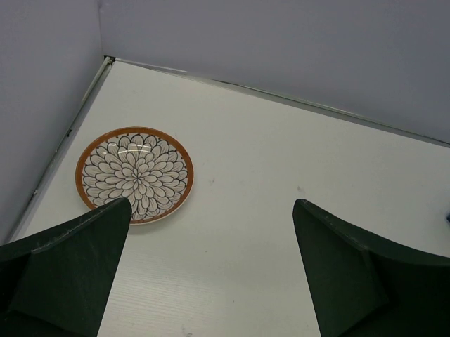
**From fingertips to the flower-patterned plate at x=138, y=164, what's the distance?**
41.0 centimetres.

